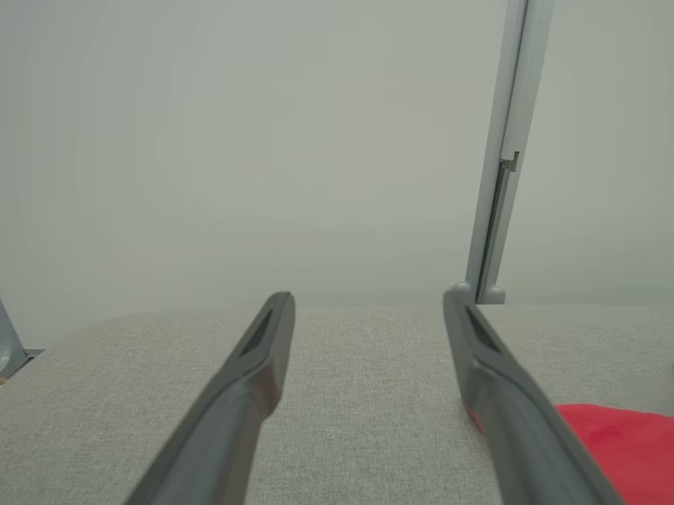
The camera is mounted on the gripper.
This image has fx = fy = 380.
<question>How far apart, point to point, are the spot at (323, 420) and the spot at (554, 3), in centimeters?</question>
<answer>67.3cm.</answer>
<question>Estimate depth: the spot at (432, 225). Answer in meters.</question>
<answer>0.715m.</answer>
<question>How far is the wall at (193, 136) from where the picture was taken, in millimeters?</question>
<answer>679mm.</answer>
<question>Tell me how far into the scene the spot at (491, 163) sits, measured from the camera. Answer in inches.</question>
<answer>26.1in.</answer>
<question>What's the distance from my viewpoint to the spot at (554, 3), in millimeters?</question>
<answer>551mm.</answer>
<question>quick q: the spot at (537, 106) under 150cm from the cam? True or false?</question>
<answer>True.</answer>
